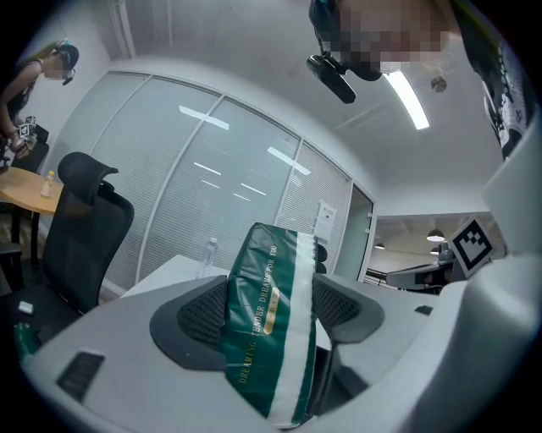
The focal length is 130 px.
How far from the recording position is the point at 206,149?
106.1cm

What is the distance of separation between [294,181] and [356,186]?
51.56 inches

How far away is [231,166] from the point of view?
1151 millimetres

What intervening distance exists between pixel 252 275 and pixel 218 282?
2.5cm

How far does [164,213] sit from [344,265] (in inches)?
105.98

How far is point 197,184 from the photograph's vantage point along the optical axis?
1032 mm

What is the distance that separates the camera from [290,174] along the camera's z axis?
1392 mm

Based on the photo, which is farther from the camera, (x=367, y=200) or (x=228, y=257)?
(x=367, y=200)

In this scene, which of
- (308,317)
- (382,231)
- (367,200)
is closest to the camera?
(308,317)

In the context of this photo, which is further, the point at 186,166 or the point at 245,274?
the point at 186,166

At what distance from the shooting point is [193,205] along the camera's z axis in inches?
40.02

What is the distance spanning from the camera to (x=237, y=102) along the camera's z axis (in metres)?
1.18

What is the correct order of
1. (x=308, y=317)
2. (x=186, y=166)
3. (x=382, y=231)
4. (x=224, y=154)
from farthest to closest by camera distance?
(x=382, y=231) > (x=224, y=154) > (x=186, y=166) > (x=308, y=317)

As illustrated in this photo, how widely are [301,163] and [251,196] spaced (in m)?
0.76

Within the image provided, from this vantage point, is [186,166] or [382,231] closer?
[186,166]

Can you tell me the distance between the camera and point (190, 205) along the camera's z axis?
1007 mm

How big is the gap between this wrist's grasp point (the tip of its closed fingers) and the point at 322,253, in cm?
105.1

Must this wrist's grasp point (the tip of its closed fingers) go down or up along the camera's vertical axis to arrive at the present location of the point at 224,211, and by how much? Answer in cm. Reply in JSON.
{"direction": "up", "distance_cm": 10.3}

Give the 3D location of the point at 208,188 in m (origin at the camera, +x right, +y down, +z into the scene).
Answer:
(-0.545, -0.254, 1.070)

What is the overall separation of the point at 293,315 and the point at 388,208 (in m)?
3.02

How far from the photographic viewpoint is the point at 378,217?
2163mm

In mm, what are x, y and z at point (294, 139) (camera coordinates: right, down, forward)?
(311, -974, 1447)

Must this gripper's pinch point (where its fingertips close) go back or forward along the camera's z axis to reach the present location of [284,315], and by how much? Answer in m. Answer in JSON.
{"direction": "back", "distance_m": 0.039}

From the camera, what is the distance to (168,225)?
3.048ft

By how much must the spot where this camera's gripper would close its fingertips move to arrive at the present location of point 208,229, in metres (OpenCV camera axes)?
(-0.542, 0.063, 0.949)

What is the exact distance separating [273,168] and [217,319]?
1.38m

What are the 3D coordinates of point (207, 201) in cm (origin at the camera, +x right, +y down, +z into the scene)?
(-54.5, -13.1, 106.4)
